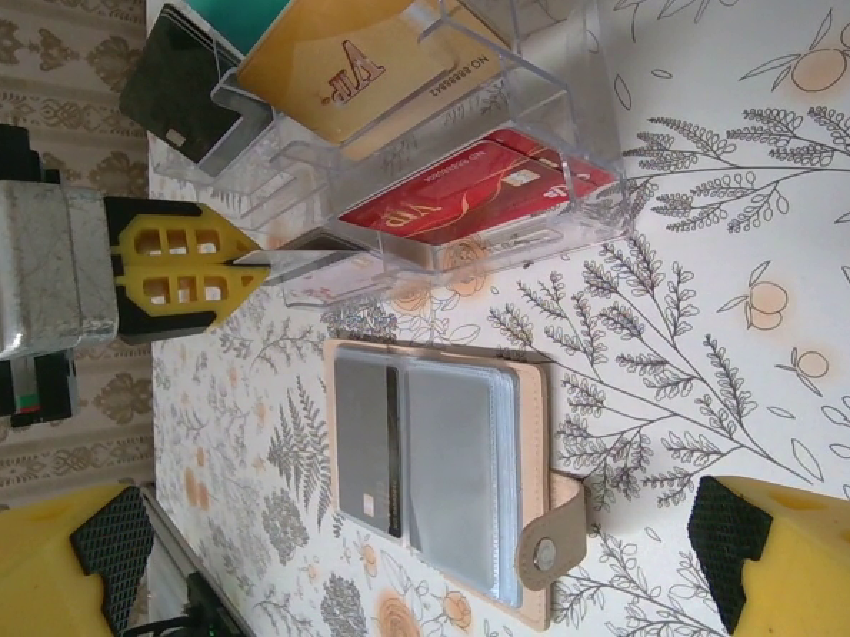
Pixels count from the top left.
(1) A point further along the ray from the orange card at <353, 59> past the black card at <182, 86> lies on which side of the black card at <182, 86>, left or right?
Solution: left
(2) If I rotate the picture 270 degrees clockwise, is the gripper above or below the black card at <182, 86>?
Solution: above
